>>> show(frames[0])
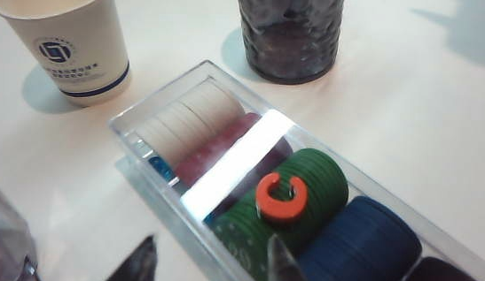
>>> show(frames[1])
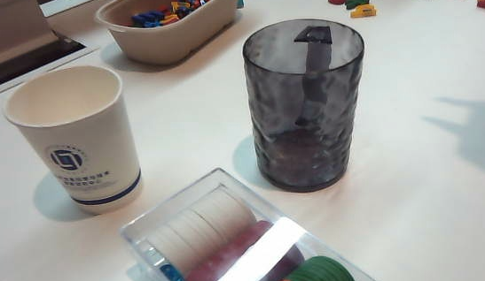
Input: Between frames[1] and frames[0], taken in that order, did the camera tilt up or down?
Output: Down
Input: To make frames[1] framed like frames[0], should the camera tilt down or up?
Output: Down
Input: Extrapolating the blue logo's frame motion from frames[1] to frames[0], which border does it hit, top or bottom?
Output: Top
